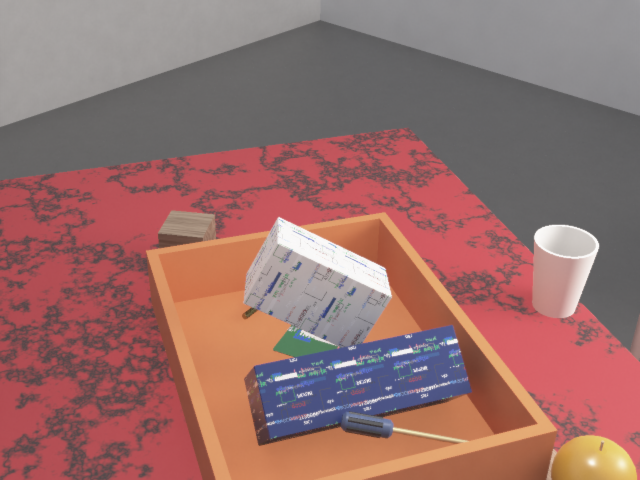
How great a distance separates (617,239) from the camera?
286.4cm

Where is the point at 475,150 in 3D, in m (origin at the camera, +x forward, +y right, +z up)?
(3.418, 0.620, 0.357)

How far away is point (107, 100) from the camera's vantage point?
378.1 cm

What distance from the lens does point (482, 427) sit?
2.825ft

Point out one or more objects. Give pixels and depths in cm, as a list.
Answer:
- cup [560, 271]: 97.9 cm
- box [355, 383]: 80.6 cm

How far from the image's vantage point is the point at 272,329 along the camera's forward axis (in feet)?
3.247

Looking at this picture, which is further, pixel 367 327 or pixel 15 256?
pixel 15 256

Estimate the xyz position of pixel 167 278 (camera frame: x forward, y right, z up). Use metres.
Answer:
(1.009, -0.180, -0.045)

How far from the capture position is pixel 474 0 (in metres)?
4.068

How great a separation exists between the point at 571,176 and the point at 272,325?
2.485 m

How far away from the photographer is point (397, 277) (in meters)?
1.039

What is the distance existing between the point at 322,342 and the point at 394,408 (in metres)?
0.182

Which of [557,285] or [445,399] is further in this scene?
[557,285]

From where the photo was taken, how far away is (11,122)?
3.562 meters

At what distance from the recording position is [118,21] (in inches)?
148.64

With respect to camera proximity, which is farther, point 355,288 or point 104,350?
point 104,350

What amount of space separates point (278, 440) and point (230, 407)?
0.079m

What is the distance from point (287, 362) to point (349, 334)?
3.72 inches
